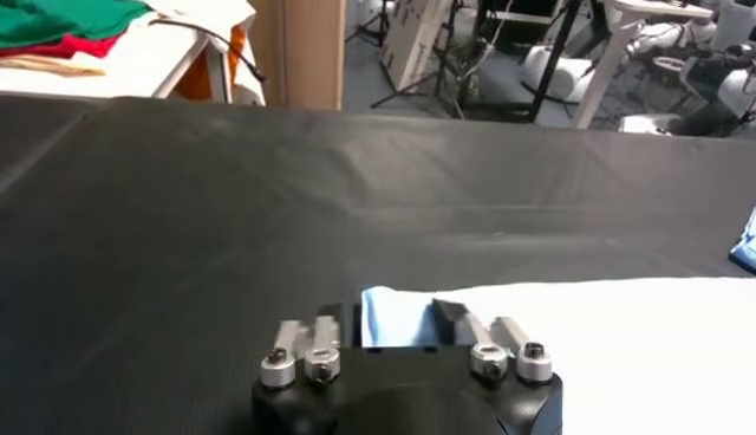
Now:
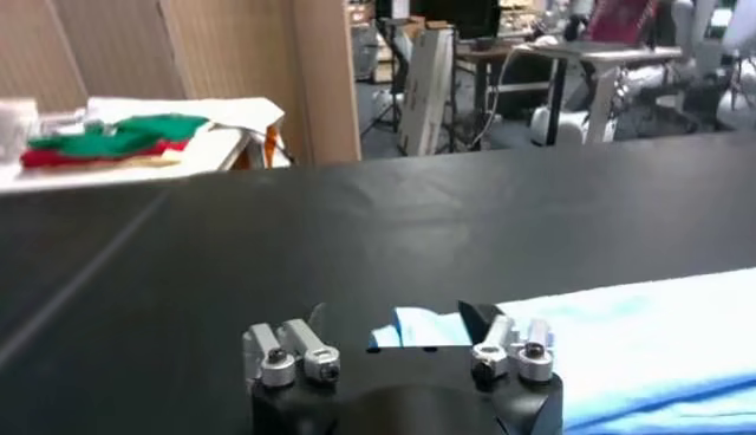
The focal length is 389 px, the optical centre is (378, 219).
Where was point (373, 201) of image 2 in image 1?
[370, 188]
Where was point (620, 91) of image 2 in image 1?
[630, 46]
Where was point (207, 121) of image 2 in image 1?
[147, 9]
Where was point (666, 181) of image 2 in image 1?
[734, 210]
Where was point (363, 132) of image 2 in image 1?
[345, 43]
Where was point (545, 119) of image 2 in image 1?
[541, 62]
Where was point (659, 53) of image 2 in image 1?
[688, 10]
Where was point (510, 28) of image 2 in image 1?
out of view
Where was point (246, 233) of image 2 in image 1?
[183, 222]
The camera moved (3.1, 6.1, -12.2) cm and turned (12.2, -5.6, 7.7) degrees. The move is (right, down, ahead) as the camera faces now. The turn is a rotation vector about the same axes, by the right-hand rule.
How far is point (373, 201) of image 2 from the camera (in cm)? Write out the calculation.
Same point in image 1: (370, 188)
Lens distortion: small
Without the rotation = (370, 188) rotated by (-12.2, 5.6, -7.7) degrees = (410, 270)
Parallax in y = 270 - 201 = 69 px
Pixels from centre = 270 - 219 = 51 px
Depth = (focal length · move down - pixels from centre · move ahead) / parallax = (389 · 6.1 - 51 · (-12.2)) / 69 = (2372.9 - (-622.2)) / 69 = 2995.1 / 69 = 43.4 cm
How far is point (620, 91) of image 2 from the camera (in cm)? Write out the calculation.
Same point in image 1: (630, 46)
Lens distortion: small
Without the rotation = (630, 46) rotated by (-12.2, 5.6, -7.7) degrees = (644, 97)
Parallax in x = 644 - 620 = 24 px
Pixels from centre = 644 - 378 = 266 px
Depth = (focal length · move right - pixels from centre · move ahead) / parallax = (389 · 3.1 - 266 · (-12.2)) / 24 = (1205.9 - (-3245.2)) / 24 = 4451.1 / 24 = 185.5 cm
